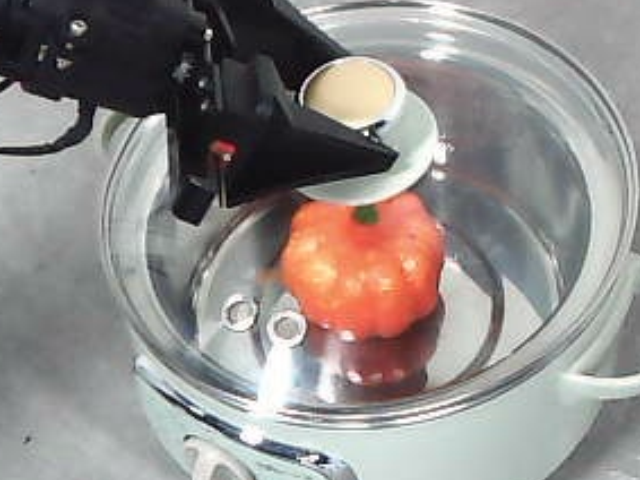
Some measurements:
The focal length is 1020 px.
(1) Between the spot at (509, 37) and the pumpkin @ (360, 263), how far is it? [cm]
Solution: 13.5 cm
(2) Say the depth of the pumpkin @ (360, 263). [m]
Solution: 0.485 m
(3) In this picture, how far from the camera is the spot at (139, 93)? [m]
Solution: 0.378 m
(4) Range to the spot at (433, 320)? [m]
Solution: 0.533 m
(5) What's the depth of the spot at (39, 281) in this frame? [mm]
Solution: 636 mm
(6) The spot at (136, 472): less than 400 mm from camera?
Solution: no
